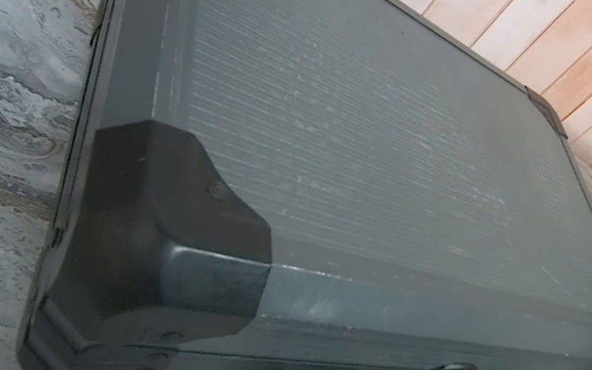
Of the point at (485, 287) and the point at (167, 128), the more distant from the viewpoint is the point at (485, 287).
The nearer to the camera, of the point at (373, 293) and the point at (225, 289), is the point at (225, 289).
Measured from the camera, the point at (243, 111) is 17.6 cm away.
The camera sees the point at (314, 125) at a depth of 19.2 cm.
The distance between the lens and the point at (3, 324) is 20.8 cm.
